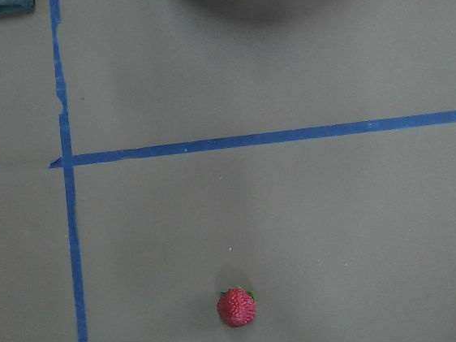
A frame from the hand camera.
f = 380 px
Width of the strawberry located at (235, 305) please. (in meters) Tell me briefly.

A grasp on the strawberry located at (235, 305) requires a jaw opening of about 0.032 meters.

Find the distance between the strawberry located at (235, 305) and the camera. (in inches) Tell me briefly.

From the lens, the strawberry located at (235, 305) is about 12.1 inches away.

